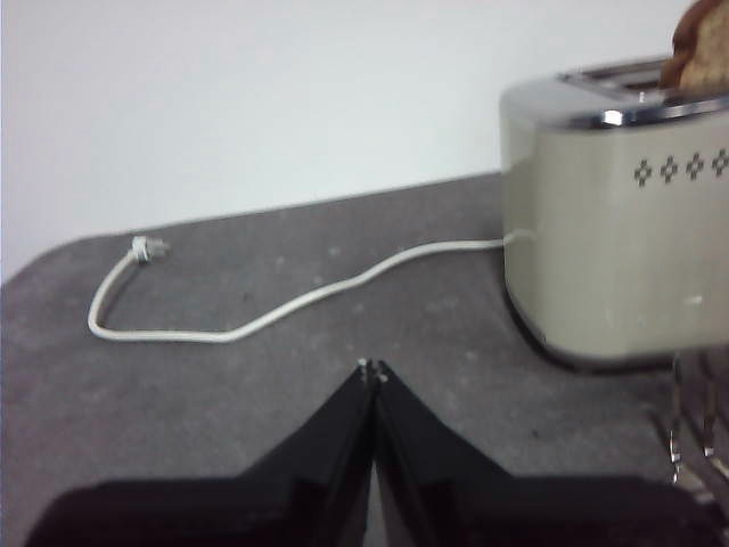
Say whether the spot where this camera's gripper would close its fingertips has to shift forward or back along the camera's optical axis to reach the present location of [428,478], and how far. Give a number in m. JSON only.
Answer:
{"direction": "back", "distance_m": 0.056}

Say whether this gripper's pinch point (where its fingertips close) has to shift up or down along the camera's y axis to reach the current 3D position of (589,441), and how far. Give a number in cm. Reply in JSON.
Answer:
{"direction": "down", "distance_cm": 7.2}

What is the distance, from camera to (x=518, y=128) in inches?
12.85

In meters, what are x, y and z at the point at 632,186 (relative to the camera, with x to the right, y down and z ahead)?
(0.139, -0.047, 0.279)

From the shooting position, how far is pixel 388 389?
4.44 inches

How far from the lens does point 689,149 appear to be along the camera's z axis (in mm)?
269

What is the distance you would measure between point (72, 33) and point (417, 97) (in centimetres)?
46.2

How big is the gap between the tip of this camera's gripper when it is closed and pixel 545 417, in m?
0.23

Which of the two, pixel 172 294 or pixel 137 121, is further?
pixel 137 121

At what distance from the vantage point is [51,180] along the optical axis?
0.75m

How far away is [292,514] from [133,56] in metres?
0.77

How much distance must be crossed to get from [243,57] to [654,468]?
66.4 centimetres

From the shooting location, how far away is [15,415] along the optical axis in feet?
1.37

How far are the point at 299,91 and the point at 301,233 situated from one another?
205 millimetres

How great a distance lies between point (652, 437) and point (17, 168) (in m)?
0.84

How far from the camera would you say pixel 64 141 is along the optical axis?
73.1 centimetres

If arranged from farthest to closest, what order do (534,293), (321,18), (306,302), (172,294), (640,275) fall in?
(321,18)
(172,294)
(306,302)
(534,293)
(640,275)

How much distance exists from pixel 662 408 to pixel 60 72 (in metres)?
0.78

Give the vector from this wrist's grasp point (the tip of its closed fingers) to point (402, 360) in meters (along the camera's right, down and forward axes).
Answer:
(0.023, 0.041, 0.271)

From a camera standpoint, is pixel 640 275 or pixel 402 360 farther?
pixel 402 360

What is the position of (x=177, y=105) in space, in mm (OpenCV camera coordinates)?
(-272, -234, 721)

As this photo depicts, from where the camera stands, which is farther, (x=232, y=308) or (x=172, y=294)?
(x=172, y=294)

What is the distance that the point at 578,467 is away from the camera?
0.960 feet

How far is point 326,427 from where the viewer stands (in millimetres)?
95

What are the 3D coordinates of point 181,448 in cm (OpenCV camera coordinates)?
(-13.1, 12.0, 35.6)

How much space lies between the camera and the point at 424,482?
0.07 meters

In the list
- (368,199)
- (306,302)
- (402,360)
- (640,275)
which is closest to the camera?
(640,275)
